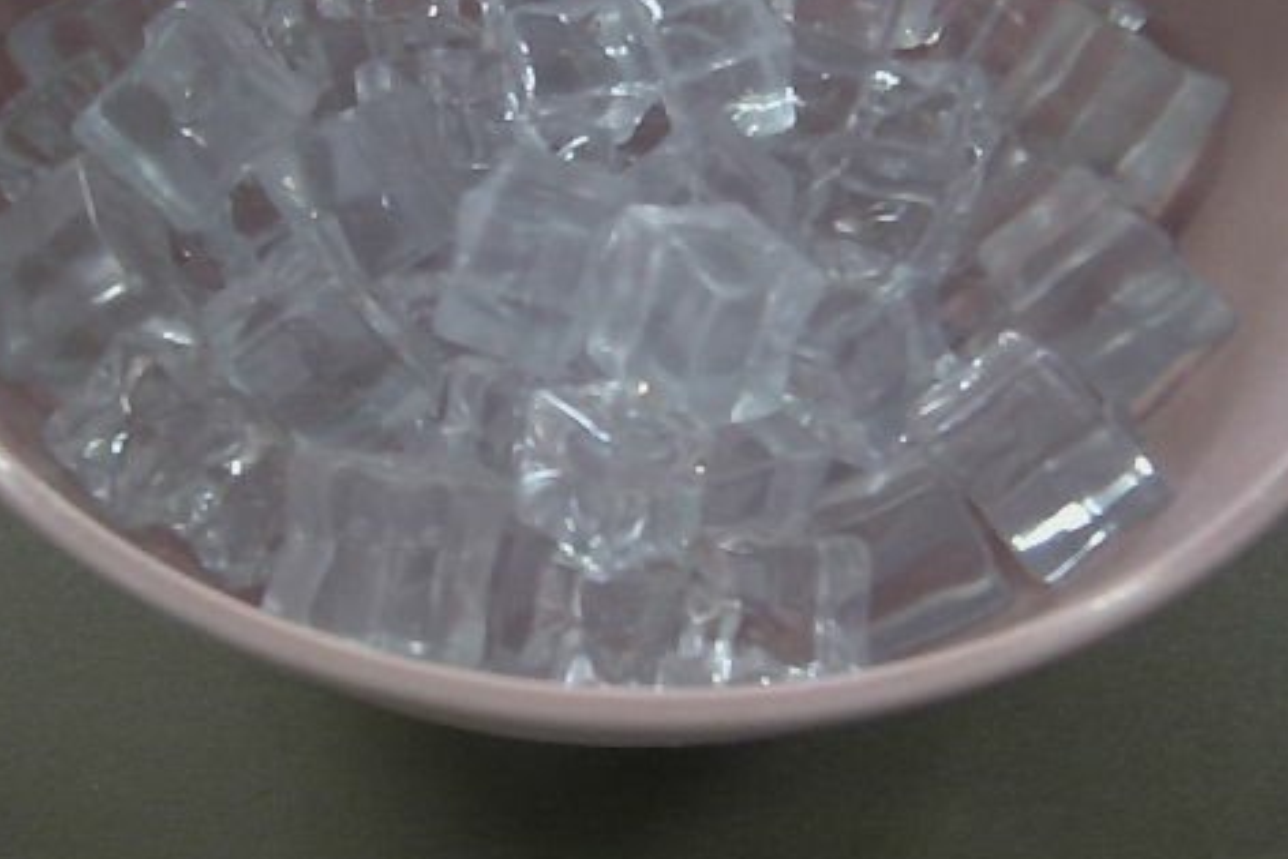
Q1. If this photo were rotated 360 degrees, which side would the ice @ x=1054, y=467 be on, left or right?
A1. right

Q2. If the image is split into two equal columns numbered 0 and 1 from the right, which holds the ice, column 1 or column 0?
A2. column 0

